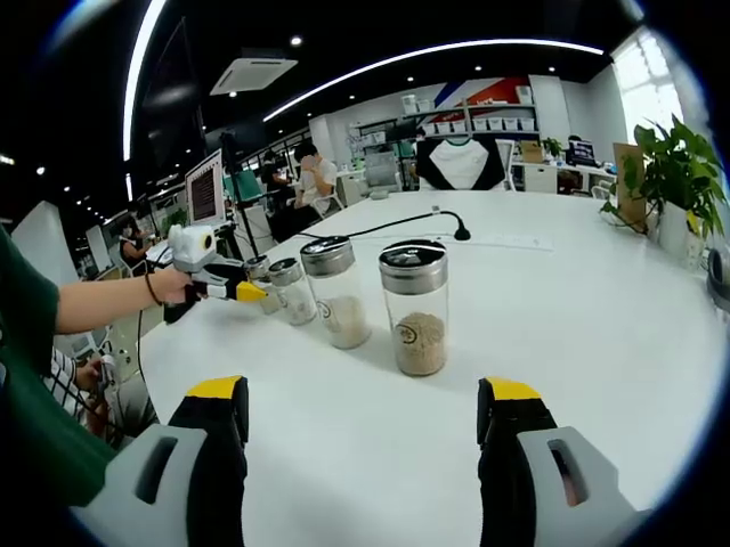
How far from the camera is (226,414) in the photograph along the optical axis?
2.74 inches

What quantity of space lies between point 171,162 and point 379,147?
4877mm

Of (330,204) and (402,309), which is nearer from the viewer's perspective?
(402,309)

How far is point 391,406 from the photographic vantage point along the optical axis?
192 millimetres

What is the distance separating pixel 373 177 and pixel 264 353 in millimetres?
3439

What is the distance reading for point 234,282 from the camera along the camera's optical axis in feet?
1.101

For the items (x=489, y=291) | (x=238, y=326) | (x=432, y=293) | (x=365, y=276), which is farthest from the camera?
(x=365, y=276)

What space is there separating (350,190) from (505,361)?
3.387 m

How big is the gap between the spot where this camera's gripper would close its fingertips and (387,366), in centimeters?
11.7

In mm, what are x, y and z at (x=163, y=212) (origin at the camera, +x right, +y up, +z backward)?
(-4896, 1482, -4288)

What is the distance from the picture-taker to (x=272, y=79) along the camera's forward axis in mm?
2370

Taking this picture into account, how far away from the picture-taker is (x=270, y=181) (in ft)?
11.330

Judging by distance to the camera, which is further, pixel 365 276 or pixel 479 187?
pixel 479 187

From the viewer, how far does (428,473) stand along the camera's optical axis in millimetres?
126

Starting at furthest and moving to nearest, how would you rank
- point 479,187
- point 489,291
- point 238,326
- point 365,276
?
1. point 479,187
2. point 365,276
3. point 238,326
4. point 489,291

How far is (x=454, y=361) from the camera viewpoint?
8.68 inches

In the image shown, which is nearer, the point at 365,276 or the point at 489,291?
the point at 489,291

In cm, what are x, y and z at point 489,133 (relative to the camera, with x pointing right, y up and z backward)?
(243.0, 265.3, -356.6)

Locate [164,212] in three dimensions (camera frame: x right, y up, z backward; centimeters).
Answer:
(-486.2, 148.1, -430.2)

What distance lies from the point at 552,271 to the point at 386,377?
0.318 metres

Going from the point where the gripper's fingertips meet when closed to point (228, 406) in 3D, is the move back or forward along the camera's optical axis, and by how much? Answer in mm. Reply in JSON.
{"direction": "back", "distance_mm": 53}

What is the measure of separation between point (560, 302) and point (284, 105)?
17.564 feet

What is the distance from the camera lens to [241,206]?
167.0 centimetres

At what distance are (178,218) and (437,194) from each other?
3.162 m

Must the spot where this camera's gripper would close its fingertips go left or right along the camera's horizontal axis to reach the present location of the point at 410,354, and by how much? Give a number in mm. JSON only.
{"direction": "right", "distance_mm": 31}

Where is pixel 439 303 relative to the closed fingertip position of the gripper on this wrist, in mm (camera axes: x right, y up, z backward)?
(48, 31, -51)

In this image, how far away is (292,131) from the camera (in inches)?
222.39
